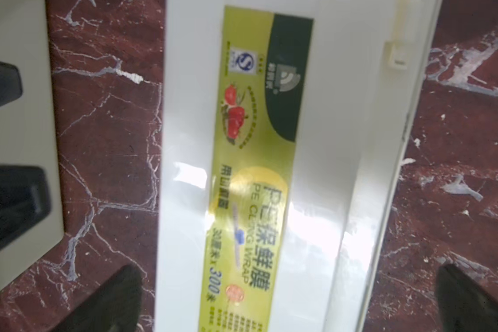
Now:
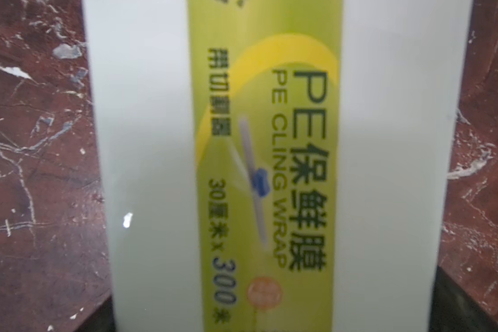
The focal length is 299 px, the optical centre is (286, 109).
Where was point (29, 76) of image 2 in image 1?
hidden
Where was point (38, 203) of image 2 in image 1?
hidden
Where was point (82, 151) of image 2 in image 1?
hidden
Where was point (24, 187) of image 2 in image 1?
hidden
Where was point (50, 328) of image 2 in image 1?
hidden
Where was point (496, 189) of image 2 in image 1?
out of view
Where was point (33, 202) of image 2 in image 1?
hidden
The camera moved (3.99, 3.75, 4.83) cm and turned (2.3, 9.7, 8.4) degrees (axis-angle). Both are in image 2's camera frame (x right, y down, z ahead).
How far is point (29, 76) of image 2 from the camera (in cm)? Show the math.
Same point in image 1: hidden, so can't triangulate
Depth by eye ≈ 14.8 cm
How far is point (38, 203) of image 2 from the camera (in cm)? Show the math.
Same point in image 1: hidden, so can't triangulate
Depth by eye ≈ 15.9 cm
